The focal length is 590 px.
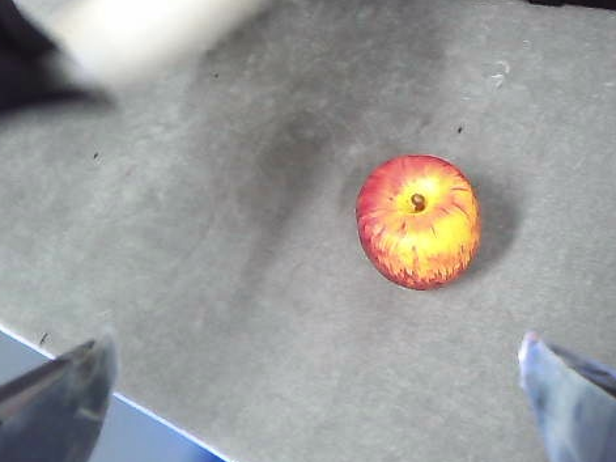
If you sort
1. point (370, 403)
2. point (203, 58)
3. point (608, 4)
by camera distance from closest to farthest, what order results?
point (370, 403) → point (608, 4) → point (203, 58)

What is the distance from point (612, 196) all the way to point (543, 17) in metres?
0.153

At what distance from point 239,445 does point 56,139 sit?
329 mm

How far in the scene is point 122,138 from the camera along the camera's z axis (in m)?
0.504

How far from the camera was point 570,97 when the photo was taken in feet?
1.264

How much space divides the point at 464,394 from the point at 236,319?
0.153m

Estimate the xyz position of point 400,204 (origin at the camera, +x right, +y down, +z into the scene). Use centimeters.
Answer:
(5.0, -1.4, 31.9)

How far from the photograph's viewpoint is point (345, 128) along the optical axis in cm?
43.2

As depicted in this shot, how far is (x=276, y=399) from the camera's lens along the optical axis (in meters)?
0.357

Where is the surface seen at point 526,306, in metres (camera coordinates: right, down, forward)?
(0.125, 0.043, 0.334)

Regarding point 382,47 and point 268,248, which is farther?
point 382,47

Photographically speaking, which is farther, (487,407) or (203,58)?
(203,58)

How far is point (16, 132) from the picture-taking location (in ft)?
1.812

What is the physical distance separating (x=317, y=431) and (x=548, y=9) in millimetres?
332

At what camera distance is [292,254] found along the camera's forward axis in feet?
1.308

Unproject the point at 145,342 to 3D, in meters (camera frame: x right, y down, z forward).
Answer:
(-0.110, 0.076, 0.405)

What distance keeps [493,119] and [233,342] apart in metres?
0.229

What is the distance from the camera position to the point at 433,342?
1.124ft

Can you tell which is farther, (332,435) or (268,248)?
(268,248)

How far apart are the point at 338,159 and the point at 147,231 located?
0.154 meters

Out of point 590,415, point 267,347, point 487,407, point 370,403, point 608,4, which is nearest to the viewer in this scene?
point 590,415

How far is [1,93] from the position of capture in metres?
0.265

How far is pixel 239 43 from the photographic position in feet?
1.673
